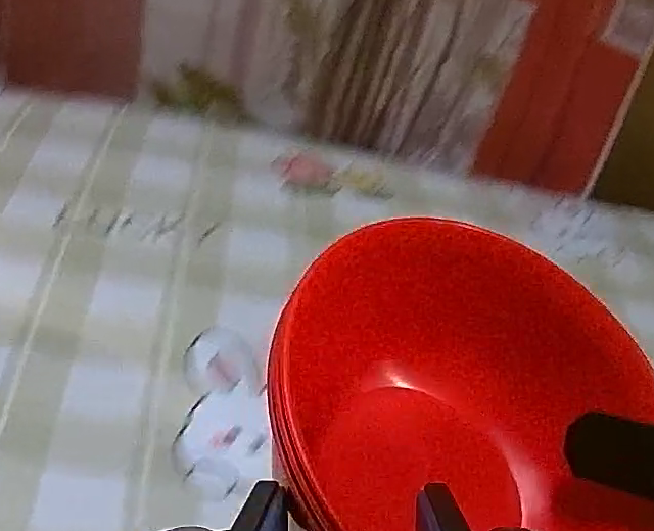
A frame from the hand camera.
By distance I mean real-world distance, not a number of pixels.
| the spot at (351, 461) distance from the spot at (619, 383) | 7.8 cm. |
| the spot at (563, 189) camera distance | 62.0 cm. |
| camera depth of the spot at (504, 276) | 20.7 cm. |
| viewer distance to the spot at (477, 317) | 20.9 cm. |
